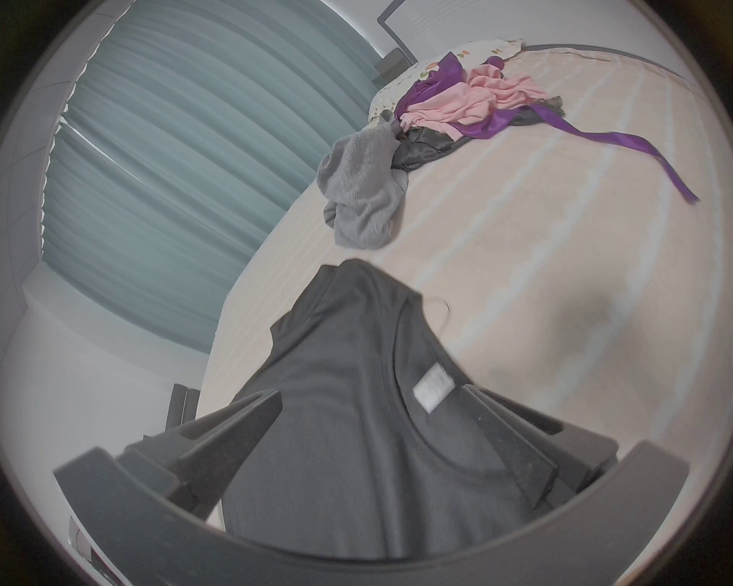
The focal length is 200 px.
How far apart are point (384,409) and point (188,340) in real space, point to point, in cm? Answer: Roughly 298.6 cm.
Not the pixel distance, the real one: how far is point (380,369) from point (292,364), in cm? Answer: It's about 16.5 cm.
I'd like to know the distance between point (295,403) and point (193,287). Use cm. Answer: It comes to 208.1 cm.
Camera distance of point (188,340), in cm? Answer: 198.1 cm.
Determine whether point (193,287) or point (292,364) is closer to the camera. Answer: Should be point (292,364).
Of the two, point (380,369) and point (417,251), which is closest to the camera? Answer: Should be point (380,369).
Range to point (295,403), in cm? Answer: Depth: 24.0 cm.
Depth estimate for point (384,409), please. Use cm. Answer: It's about 15.8 cm away.
